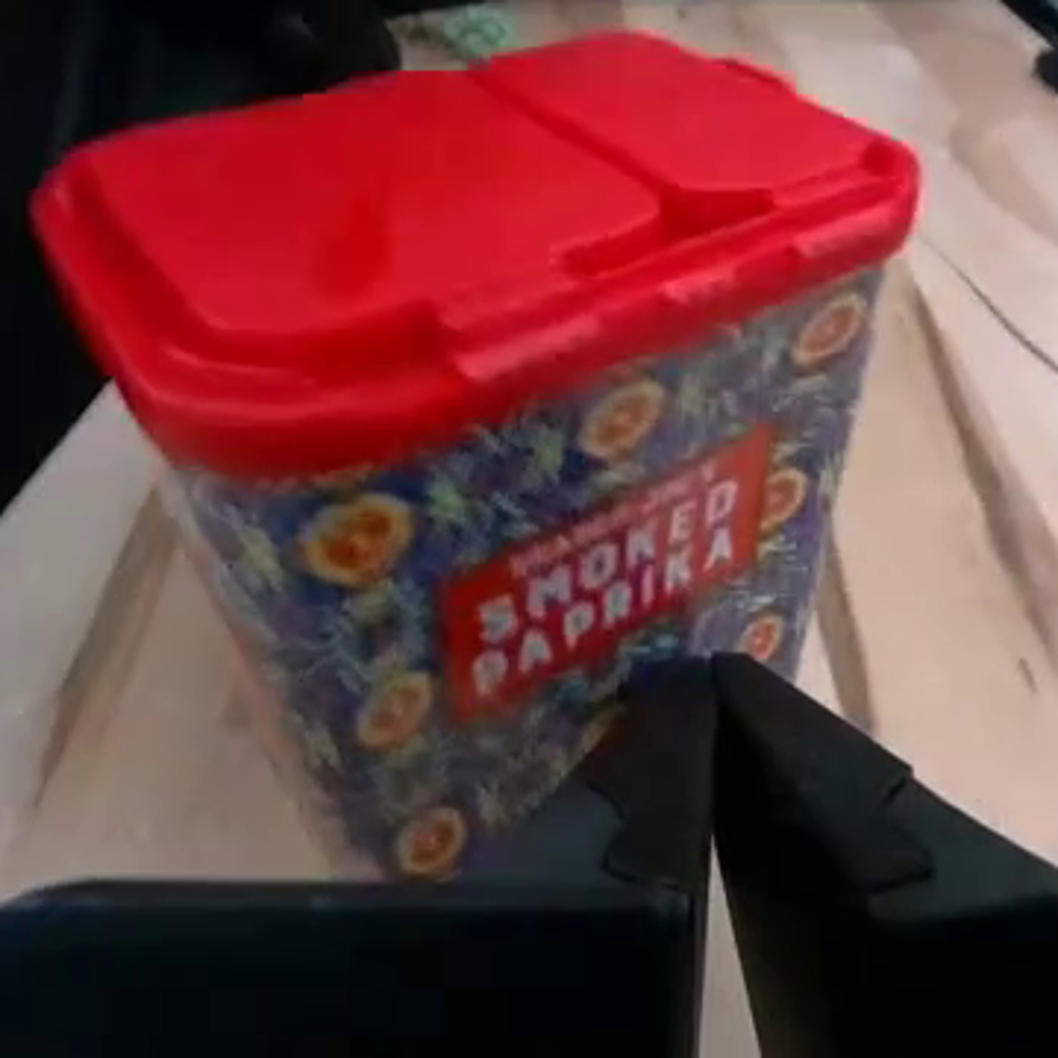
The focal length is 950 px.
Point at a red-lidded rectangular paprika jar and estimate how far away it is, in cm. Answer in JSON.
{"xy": [498, 442], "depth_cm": 7.1}
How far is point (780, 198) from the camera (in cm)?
7.7
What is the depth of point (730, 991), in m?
0.11
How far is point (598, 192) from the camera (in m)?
0.08
